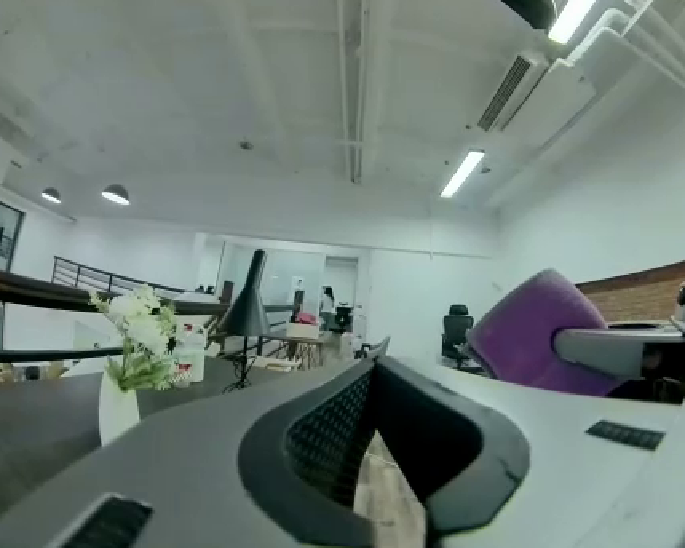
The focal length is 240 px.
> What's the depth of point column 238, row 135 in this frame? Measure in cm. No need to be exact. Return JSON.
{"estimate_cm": 338}
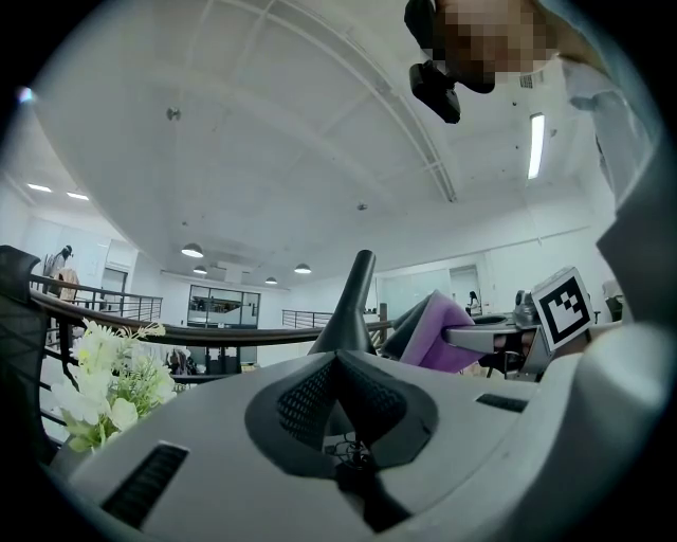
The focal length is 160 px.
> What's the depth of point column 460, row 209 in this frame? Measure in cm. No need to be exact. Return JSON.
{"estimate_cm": 280}
